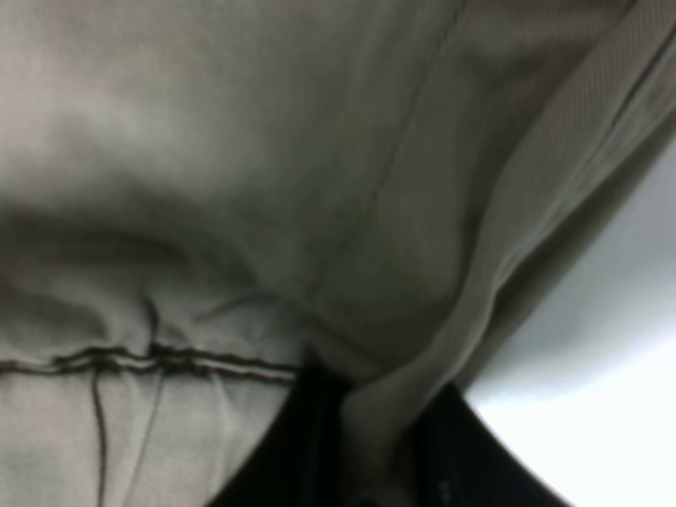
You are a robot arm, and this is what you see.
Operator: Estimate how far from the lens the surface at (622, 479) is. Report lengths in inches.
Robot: 5.2 in
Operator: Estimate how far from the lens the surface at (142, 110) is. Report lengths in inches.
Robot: 4.4 in
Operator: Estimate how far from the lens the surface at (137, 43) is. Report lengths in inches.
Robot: 4.3 in
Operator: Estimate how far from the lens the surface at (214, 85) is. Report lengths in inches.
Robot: 4.4 in
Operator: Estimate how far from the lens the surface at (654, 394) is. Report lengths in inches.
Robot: 4.9 in
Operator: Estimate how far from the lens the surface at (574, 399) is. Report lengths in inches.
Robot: 5.0 in
